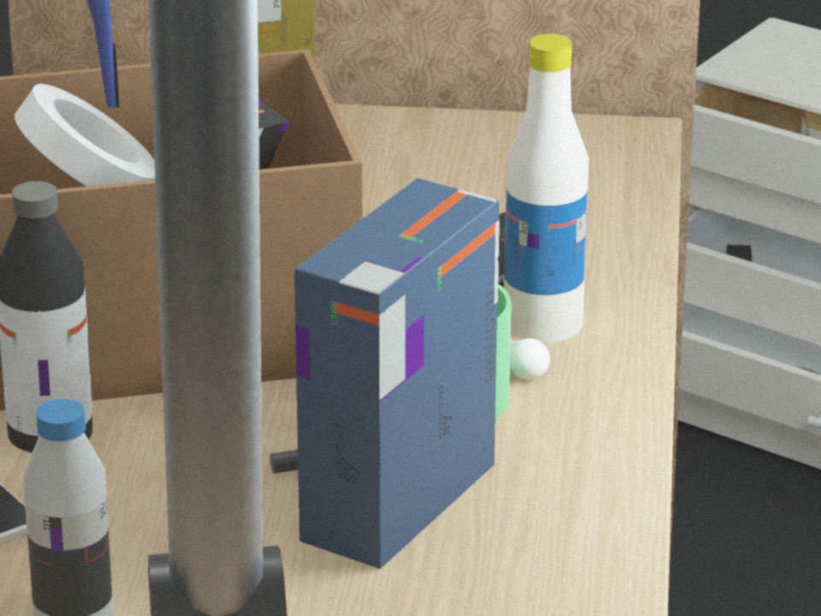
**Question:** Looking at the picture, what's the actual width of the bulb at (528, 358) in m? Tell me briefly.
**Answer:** The estimated width of the bulb at (528, 358) is 0.03 m.

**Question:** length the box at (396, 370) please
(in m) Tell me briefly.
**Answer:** Measured along its longest side, the box at (396, 370) is about 0.24 m.

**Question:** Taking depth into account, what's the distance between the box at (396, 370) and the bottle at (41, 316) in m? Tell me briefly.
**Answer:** Taking depth into account, the box at (396, 370) and the bottle at (41, 316) are 0.28 m apart.

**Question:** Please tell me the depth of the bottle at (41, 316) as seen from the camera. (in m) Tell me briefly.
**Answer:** The bottle at (41, 316) has a depth from the camera of 2.05 m.

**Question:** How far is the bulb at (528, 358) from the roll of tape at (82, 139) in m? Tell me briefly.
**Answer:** From the bulb at (528, 358) to the roll of tape at (82, 139) it is 0.36 m.

